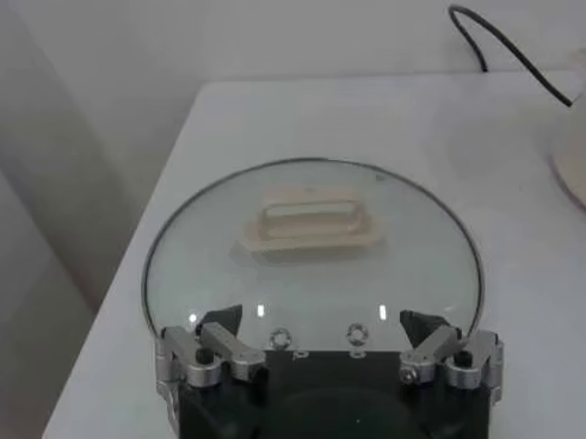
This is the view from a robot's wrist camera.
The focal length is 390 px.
Query: If I'm looking through this camera, how far away is the surface at column 203, row 118, in millimeters? Roughly is fine. Spell it out.
Result: five hundred thirty-seven millimetres
Query: Of the surface at column 238, row 232 and the surface at column 244, row 168, is the latter farther from the camera?
Result: yes
Query: Depth estimate for the surface at column 514, row 146, please. Measure in millimeters. Roughly is fine. Spell it out.
Result: four hundred fifty-seven millimetres
